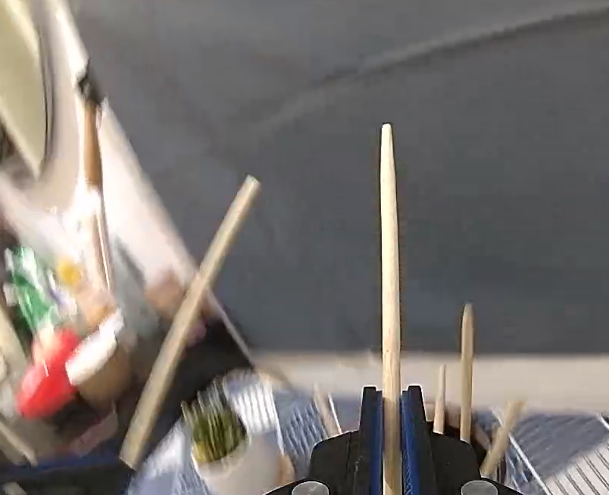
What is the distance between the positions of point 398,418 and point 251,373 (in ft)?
2.10

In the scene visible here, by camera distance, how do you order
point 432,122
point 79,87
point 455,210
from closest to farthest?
point 432,122 → point 455,210 → point 79,87

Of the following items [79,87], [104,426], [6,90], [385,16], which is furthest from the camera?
[6,90]

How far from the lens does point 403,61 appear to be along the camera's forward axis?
13.16 inches

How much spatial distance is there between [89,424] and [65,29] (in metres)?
0.56

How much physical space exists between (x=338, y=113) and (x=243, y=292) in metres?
0.32

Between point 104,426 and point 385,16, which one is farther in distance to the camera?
point 104,426

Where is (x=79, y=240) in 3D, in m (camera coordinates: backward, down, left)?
(-0.772, -0.019, 0.408)

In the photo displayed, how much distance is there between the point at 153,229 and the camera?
2.235 feet

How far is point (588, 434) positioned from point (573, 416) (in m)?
0.03

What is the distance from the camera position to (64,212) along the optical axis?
0.80 meters

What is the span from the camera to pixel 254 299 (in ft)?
2.05

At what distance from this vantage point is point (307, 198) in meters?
0.47

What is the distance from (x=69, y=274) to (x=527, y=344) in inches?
31.80

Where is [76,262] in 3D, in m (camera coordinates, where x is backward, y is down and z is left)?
(-0.832, 0.021, 0.447)

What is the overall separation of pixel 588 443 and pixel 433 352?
0.21 metres

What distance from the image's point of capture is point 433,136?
354 mm

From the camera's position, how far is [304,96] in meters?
0.40

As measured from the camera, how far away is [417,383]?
1.700 feet

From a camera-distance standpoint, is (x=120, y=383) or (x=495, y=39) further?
(x=120, y=383)

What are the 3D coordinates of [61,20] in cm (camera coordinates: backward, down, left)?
(-55.0, -32.7, 36.1)

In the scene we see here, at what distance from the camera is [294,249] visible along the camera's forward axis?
1.714ft
